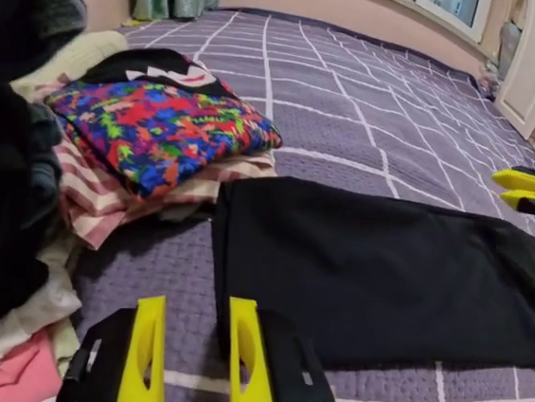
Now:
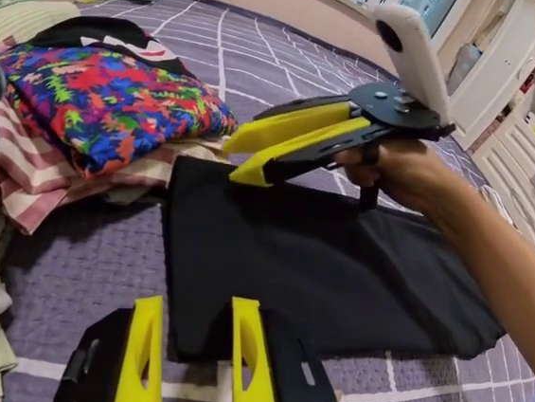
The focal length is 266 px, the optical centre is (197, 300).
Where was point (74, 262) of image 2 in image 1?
[134, 272]
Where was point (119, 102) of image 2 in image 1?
[164, 133]
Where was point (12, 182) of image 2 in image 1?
[79, 208]
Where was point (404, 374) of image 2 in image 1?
[456, 386]
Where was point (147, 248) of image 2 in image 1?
[198, 259]
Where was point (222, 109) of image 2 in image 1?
[261, 125]
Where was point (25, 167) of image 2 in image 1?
[88, 194]
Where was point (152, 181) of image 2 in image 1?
[200, 199]
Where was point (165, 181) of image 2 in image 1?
[212, 197]
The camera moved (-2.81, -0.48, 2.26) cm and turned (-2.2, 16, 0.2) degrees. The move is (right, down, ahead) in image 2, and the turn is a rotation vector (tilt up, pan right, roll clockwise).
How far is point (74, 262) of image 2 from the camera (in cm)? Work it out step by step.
In image 1: (134, 272)
Lens distortion: too large to triangulate
Depth ≈ 22.1 cm
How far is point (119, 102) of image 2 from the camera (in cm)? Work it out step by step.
In image 1: (164, 133)
Lens distortion: too large to triangulate
Depth ≈ 18.3 cm
